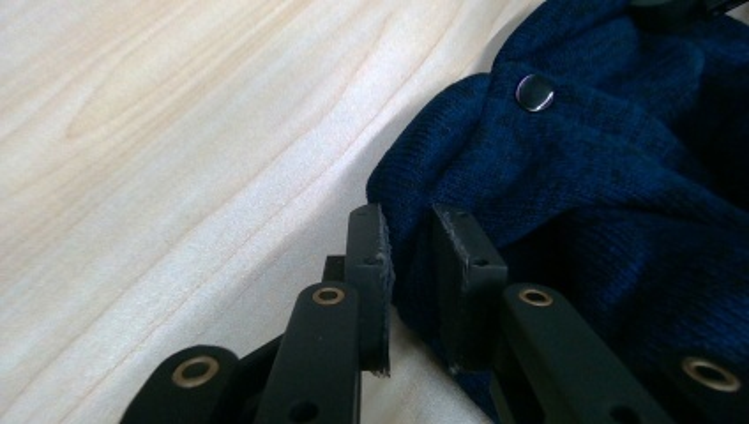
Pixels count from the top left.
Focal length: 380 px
> need width of the small round metal snap button
Tell me briefly.
Around 1.1 centimeters across.
